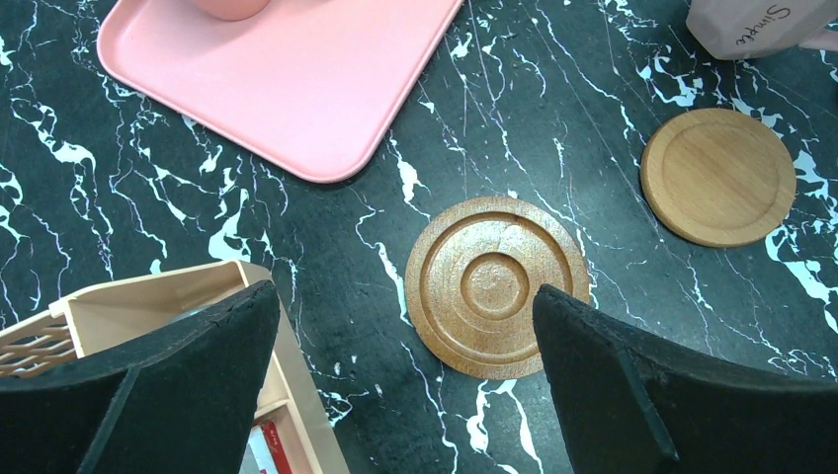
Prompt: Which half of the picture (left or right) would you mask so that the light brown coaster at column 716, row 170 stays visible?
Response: Left.

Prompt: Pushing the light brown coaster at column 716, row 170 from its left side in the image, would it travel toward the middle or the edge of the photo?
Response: The edge.

